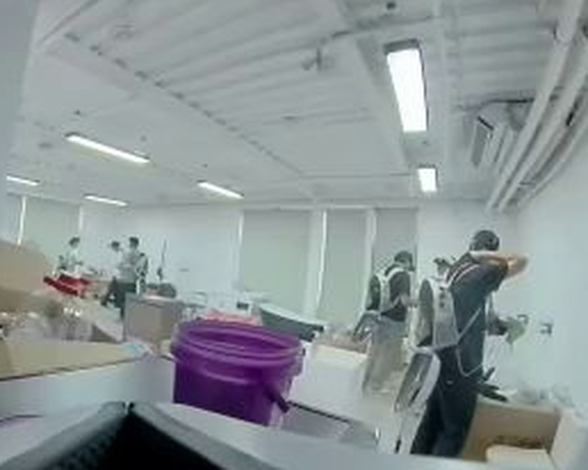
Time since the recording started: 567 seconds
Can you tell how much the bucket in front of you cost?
No, I can't tell its price from a photo.
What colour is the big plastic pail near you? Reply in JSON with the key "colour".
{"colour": "purple"}
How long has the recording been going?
567 seconds
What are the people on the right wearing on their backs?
They have backpack-like packs with light-coloured straps on their backs.
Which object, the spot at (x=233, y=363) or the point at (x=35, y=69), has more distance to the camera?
point at (x=35, y=69)
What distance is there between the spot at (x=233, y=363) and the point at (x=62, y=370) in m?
0.46
